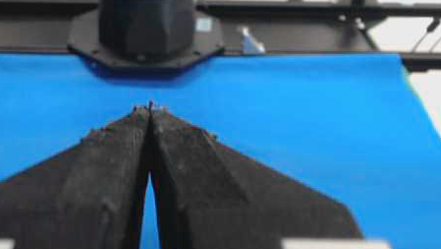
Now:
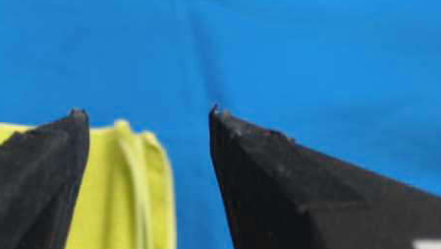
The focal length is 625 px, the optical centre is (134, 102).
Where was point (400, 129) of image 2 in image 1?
out of view
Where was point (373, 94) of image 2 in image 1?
[396, 244]
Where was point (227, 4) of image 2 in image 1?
[261, 160]
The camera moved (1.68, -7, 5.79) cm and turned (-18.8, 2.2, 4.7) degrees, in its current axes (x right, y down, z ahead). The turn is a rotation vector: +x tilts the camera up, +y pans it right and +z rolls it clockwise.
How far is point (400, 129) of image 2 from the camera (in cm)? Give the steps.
Match in image 1: out of view, so can't triangulate
Depth by eye: about 46.7 cm
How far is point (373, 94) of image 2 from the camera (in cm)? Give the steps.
Match in image 1: (396, 244)
Lens distortion: small
Corrected for the turn = (396, 244) rotated by (18.8, -2.2, -4.7) degrees = (367, 16)
Disparity in y = 16 - 94 = -78 px
Pixels from centre = 16 - 102 = -86 px
Depth = (focal length * move down - pixels from centre * move ahead) / disparity = (625 * (-7) - (-86) * 5.79) / (-78) = (-4375 - (-497.94)) / (-78) = -3877.06 / (-78) = 49.7 cm
